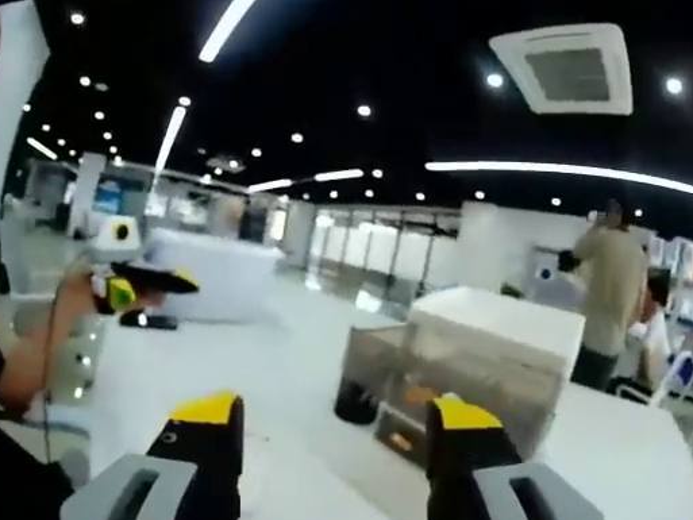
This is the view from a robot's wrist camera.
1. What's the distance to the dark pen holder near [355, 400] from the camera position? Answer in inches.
About 16.9 inches
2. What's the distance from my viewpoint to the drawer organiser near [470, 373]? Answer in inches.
About 11.3 inches
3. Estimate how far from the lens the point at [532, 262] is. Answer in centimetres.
About 424.1 centimetres
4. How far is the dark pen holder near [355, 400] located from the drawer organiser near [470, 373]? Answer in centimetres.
About 21.6 centimetres
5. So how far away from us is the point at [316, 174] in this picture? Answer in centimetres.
About 546.5 centimetres
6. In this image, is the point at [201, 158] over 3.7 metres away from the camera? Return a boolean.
True
